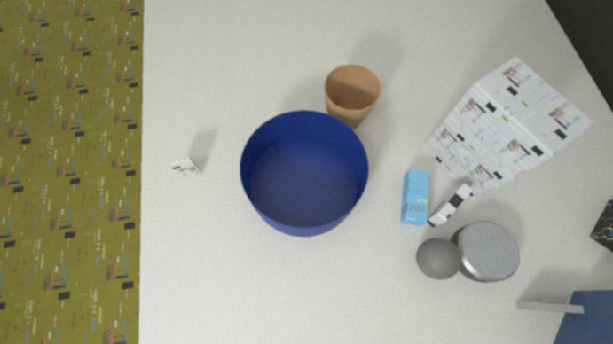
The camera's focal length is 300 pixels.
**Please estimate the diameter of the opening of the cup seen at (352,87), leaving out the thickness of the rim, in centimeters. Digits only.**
8.2

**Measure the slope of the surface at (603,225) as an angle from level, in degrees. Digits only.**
90

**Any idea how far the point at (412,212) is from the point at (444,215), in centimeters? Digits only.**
4.2

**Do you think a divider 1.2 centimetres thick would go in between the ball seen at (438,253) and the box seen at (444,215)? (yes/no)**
Yes.

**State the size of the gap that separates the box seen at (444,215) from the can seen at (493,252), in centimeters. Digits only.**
2.7

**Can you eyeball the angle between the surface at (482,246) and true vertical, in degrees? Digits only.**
90

